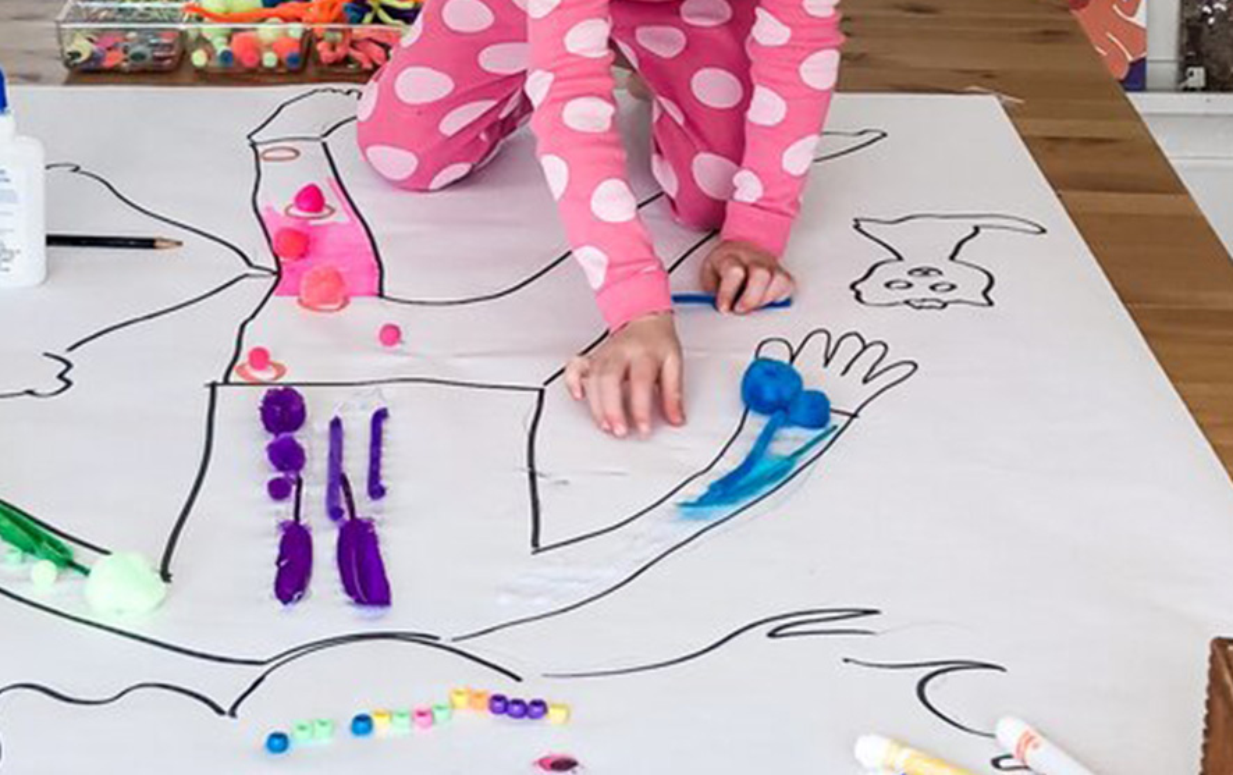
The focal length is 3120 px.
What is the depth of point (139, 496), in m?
1.699
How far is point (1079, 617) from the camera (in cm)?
161.3
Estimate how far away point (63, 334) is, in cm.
187.5
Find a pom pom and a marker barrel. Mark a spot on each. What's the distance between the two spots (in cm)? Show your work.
Pom pom: pixel (124, 585), depth ≈ 159.9 cm
Marker barrel: pixel (1036, 750), depth ≈ 149.2 cm
Gap in the image plane ≈ 45.9 cm
Depth gap = 159.9 - 149.2 = 10.7 cm
Total distance = sqrt(gap in the image plane^2 + depth gap^2) = sqrt(45.9^2 + 10.7^2) = 47.1 cm
